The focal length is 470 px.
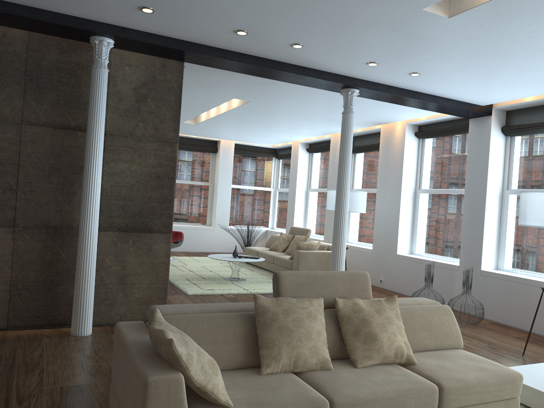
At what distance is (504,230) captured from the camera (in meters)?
6.81

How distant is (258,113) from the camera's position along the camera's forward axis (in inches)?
332

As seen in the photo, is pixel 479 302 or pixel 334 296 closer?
pixel 334 296

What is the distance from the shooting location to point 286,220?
42.5 feet

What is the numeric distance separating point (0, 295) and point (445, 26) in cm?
474

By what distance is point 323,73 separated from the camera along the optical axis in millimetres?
5503

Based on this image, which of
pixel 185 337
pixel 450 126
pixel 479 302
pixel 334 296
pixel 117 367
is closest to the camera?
pixel 185 337

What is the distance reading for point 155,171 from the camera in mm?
5120

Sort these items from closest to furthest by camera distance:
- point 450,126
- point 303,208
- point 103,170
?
point 103,170 → point 450,126 → point 303,208

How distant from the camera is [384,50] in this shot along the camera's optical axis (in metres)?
4.65

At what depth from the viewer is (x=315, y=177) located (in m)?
11.8

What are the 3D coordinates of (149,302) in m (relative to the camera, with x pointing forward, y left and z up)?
(5.13, 1.34, -1.07)

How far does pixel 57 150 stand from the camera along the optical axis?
469 centimetres

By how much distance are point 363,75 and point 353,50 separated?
90cm

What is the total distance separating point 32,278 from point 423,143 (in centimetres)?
660

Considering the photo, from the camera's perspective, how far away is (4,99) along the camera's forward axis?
4483 millimetres

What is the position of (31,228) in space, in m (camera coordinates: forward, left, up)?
(4.61, 2.36, -0.24)

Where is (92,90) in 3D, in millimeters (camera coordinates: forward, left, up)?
(4571, 1745, 1106)

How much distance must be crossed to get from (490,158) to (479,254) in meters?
1.40

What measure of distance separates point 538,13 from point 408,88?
96.6 inches

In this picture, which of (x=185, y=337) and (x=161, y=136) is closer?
(x=185, y=337)

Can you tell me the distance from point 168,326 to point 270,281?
6016 mm

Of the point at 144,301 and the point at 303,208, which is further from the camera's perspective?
the point at 303,208
